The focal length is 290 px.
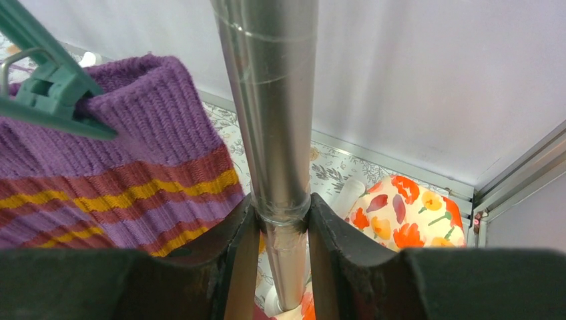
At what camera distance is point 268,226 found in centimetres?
12.2

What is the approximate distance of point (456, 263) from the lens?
0.03m

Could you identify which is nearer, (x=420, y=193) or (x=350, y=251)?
(x=350, y=251)

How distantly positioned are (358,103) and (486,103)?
156 millimetres

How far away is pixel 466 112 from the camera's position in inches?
14.08

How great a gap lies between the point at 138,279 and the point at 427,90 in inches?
15.47

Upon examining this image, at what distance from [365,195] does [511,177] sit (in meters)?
0.20

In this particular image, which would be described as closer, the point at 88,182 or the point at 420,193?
the point at 88,182

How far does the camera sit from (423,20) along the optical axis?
302 mm

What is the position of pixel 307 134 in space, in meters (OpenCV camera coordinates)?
(0.007, -0.009, 0.088)

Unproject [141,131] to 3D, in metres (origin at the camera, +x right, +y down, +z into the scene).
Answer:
(-0.053, -0.012, 0.106)

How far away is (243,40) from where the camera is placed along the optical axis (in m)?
0.06

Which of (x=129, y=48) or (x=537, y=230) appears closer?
(x=537, y=230)

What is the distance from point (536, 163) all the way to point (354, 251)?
15.57 inches

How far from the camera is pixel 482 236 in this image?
1.378 ft

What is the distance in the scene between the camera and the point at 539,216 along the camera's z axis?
0.33 meters

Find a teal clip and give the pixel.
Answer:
[46,101]

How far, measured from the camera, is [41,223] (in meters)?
0.16
